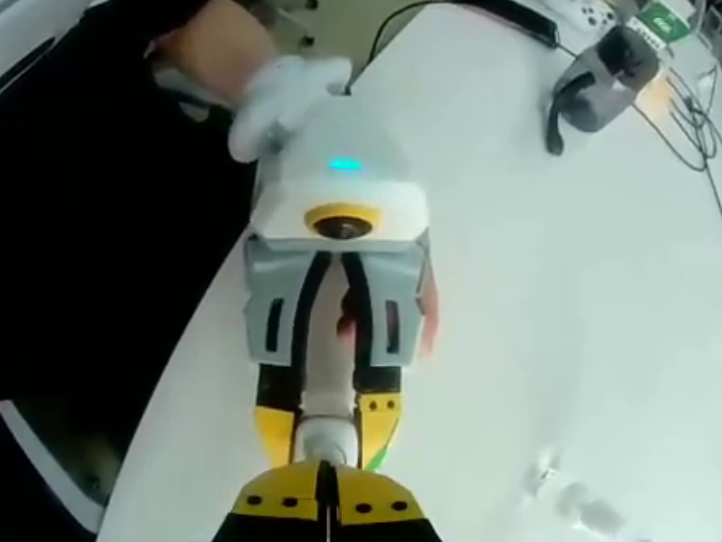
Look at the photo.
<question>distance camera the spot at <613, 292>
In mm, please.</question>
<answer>~276 millimeters</answer>
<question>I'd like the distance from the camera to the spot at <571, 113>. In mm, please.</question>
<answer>~296 millimeters</answer>
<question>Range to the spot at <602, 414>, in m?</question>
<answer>~0.250 meters</answer>
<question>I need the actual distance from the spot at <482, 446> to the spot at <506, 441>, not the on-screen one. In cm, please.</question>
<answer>~2.3 centimeters</answer>
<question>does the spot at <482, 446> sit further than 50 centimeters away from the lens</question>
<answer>nope</answer>
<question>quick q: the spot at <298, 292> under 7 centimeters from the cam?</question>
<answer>nope</answer>
